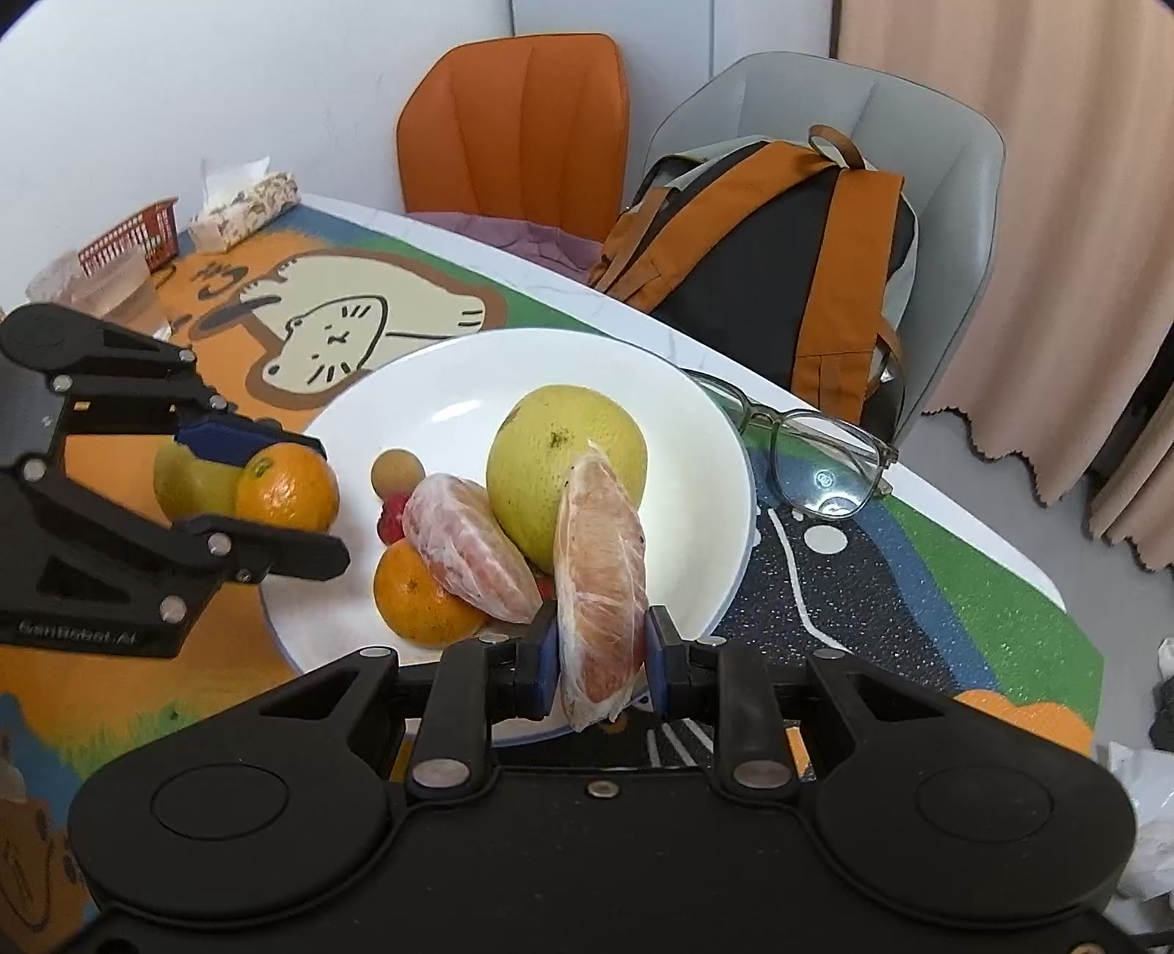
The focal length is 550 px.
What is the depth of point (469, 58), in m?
0.821
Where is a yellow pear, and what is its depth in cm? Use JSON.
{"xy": [188, 476], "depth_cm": 21.0}
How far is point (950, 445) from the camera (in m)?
1.279
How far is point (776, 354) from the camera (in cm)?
47.9
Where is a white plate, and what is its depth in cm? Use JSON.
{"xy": [441, 381], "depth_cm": 27.4}
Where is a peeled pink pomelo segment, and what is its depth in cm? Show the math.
Position in the image: (470, 544)
Edges: (437, 580), (503, 531)
Apparent span = sqrt((503 - 437)^2 + (580 - 531)^2) = 82 px
True span: about 2.5 cm
Distance = focal length * true span / apparent span = 550 * 2.5 / 82 = 16.8 cm
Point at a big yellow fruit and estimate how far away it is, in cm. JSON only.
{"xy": [558, 439], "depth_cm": 19.2}
